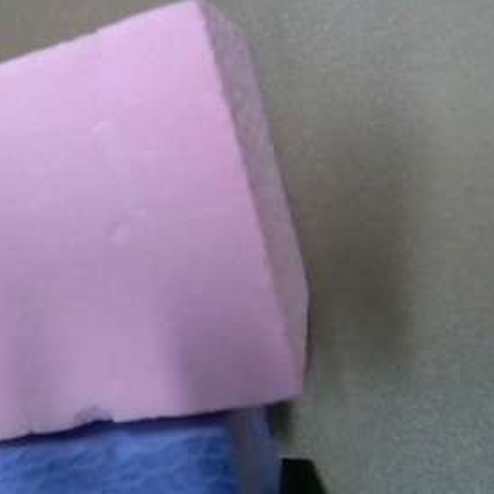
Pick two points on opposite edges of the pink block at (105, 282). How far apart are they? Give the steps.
Actual size ≈ 5.8 cm
Edge pixels: (31, 53), (150, 418)
Size in pixels = √((150 − 31)² + (418 − 53)²) = 384 px
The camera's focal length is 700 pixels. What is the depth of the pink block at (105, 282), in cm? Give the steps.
Distance from the camera = focal length × actual size / size in pixels = 700 × 5.8 / 384 = 10.6 cm
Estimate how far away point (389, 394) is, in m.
0.161
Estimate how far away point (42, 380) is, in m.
0.111
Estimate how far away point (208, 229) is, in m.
0.100
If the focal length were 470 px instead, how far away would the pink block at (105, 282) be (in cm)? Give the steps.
Distance from the camera = focal length × actual size / size in pixels = 470 × 5.8 / 384 = 7.1 cm
